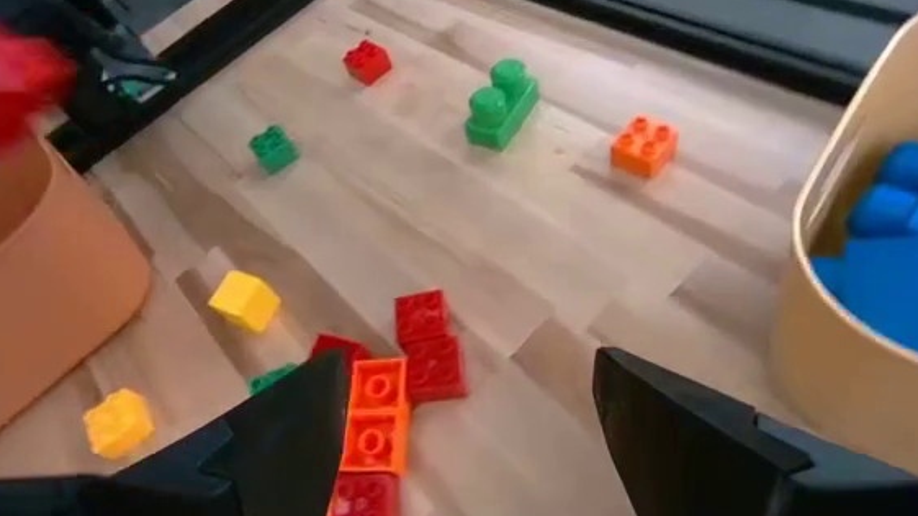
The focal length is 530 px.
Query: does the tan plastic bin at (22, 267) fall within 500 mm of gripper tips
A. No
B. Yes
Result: B
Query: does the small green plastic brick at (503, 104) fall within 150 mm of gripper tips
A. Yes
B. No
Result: B
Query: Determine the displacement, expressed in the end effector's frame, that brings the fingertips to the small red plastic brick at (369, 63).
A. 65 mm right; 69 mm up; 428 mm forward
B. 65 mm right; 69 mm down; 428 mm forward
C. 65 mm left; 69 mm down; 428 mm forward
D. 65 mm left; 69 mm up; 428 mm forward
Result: D
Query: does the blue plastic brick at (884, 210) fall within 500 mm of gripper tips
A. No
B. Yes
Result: B
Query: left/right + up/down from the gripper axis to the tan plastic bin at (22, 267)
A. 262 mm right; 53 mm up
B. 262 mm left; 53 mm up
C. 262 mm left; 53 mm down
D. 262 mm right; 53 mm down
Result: C
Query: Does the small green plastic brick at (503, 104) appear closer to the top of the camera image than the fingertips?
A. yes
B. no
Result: A
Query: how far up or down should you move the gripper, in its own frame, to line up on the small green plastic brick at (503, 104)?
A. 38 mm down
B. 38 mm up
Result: B
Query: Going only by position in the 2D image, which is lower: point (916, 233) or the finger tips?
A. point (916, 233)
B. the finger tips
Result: B
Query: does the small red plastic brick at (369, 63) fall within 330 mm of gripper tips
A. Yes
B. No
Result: B
